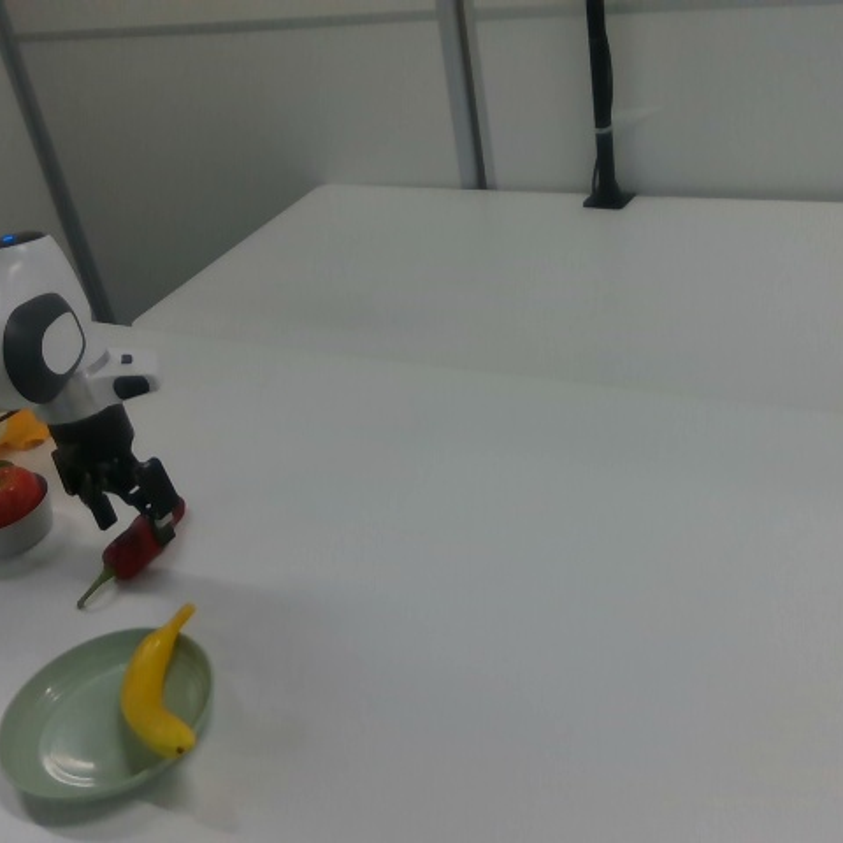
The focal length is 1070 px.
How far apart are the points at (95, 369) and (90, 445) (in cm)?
8.0
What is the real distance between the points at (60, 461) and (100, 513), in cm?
7.6
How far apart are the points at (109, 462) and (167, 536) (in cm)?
10.1
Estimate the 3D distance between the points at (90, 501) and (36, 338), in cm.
29.8
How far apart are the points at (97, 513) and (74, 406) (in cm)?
18.1
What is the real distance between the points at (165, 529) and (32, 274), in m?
0.306
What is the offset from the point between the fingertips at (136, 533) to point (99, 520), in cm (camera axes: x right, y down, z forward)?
-4.3, -1.3, 0.9
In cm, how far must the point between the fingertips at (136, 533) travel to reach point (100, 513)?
4.8
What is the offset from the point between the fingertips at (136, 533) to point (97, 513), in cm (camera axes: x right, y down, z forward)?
-4.4, -2.1, 0.6
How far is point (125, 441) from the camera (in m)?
1.093
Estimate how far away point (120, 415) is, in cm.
108.7
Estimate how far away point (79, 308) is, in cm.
101.8
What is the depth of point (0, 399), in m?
0.928
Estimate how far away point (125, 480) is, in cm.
110.0
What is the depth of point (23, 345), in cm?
91.4
